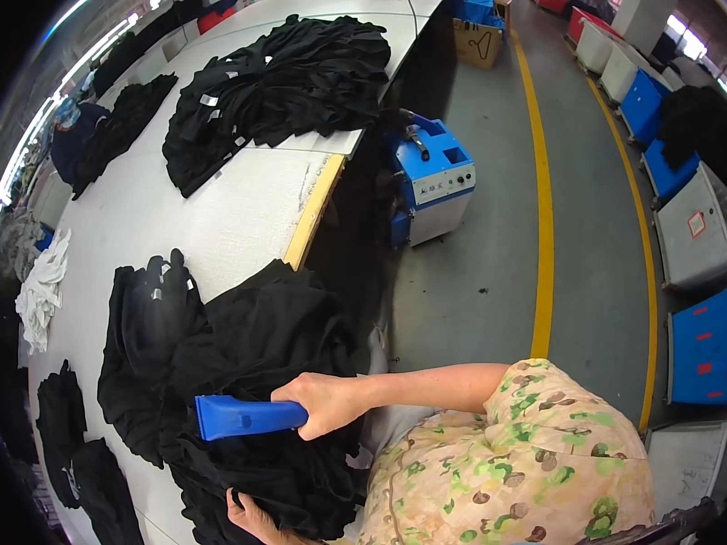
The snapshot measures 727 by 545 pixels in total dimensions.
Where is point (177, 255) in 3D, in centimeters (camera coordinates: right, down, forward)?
(-46.7, -4.7, 57.9)

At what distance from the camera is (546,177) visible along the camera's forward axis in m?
1.550

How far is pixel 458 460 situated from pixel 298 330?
0.298 metres

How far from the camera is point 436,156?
94.2 centimetres

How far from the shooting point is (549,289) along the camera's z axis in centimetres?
128.4

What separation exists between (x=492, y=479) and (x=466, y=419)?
0.827 ft

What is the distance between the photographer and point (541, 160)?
1.600 meters

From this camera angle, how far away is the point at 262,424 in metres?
0.256

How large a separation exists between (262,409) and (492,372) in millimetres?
299

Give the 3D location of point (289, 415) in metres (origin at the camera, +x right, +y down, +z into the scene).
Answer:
(-0.088, 0.159, 0.278)

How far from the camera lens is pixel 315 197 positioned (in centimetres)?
61.9

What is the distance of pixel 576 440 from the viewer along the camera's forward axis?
12.7 cm

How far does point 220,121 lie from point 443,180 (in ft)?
2.548

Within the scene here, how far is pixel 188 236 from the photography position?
25.56 inches

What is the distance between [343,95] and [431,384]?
0.684 m

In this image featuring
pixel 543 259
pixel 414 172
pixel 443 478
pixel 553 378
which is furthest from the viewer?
pixel 543 259

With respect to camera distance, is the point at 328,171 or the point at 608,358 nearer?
the point at 328,171

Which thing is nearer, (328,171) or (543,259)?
(328,171)

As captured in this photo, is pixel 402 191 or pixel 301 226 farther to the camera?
pixel 402 191

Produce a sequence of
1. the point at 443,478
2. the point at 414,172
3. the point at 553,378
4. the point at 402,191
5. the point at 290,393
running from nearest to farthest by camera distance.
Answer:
1. the point at 443,478
2. the point at 553,378
3. the point at 290,393
4. the point at 414,172
5. the point at 402,191

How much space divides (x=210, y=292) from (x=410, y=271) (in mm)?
998

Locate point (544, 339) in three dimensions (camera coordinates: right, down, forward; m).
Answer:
(0.919, 0.341, 1.174)

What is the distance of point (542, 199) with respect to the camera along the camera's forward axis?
145.0 cm
